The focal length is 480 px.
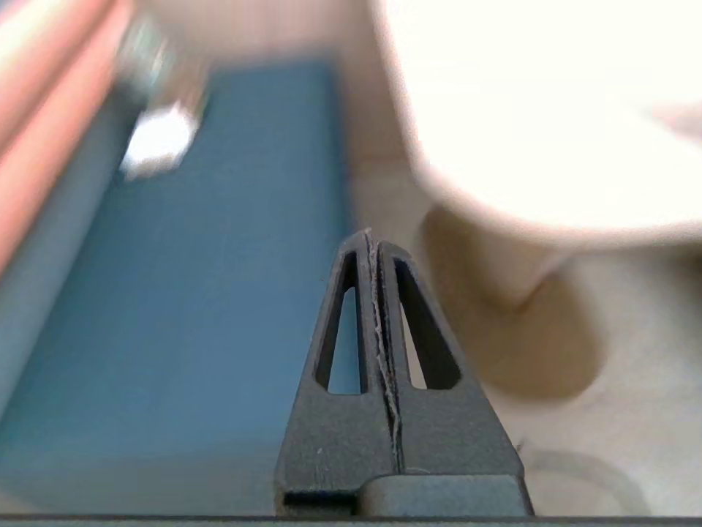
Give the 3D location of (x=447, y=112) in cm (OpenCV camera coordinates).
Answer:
(10.8, -17.2, 55.1)

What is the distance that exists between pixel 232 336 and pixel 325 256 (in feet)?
0.689

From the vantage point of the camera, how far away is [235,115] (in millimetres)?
1193

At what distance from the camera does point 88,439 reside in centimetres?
62.0

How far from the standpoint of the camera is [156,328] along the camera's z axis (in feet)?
2.431

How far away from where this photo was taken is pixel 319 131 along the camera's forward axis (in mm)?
1098

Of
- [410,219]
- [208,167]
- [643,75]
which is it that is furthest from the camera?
[410,219]

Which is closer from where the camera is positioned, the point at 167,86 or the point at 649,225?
the point at 649,225

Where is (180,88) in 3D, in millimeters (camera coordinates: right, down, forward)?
(-422, -433, 1160)

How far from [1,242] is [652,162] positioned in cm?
80.1

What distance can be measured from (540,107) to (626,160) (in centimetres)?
11.7

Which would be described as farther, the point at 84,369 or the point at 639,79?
the point at 84,369

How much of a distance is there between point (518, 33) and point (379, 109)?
40.81 inches

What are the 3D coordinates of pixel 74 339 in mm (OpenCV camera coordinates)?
(-446, 123, 739)

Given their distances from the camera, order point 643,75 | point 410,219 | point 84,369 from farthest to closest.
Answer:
point 410,219
point 84,369
point 643,75

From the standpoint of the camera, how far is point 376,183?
5.375ft

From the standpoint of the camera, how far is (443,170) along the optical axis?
477 millimetres

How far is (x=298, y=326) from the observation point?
720 millimetres

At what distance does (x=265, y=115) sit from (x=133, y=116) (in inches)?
12.70

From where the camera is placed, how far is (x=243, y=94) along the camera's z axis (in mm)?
1278

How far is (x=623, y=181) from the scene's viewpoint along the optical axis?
446mm

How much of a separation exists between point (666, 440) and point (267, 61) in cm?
136.7
